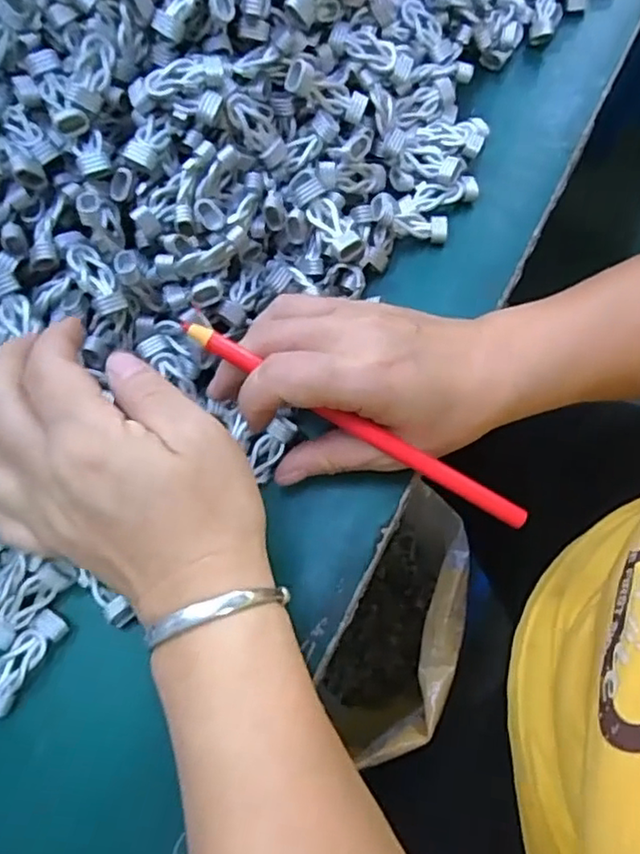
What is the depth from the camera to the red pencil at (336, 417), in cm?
26.8
